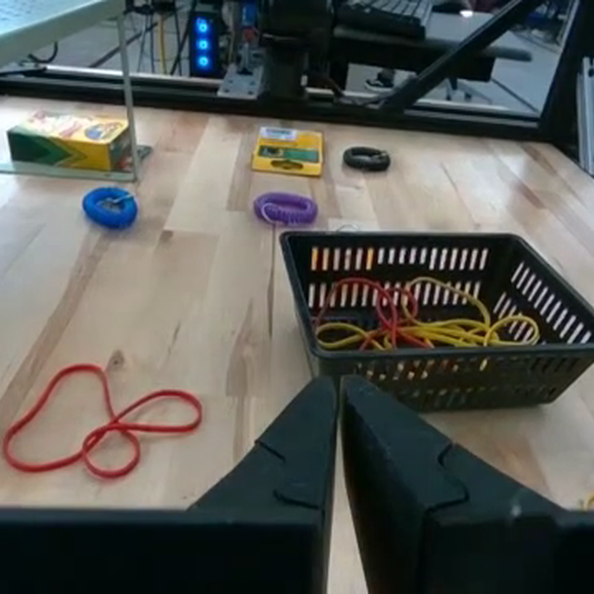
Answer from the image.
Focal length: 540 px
How far should the hand move laterally to line up with the black slotted basket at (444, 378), in inches? Format: JSON Positive means left.

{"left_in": -2.5}

Which way should I jog the tool to line it up with the purple coil, left or right? Format: JSON

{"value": "left"}

How far should the end effector advance along its axis to be level with the purple coil, in inches? Format: JSON

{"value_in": 14.5}

How far in front of the end effector tip, along its axis, is the black slotted basket, in inches? Format: JSON

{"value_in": 5.3}

